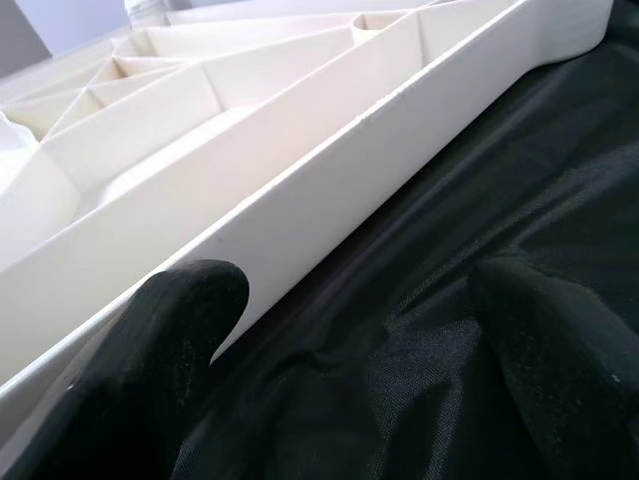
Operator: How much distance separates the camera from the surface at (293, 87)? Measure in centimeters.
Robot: Around 14.8cm.
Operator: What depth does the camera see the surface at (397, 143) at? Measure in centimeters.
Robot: Around 12.2cm.
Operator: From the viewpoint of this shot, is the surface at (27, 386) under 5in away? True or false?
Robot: True.
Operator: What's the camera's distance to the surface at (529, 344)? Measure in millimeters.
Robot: Around 74mm.
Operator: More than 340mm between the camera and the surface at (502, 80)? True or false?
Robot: False.
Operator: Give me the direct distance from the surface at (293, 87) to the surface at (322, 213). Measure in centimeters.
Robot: Around 6.2cm.
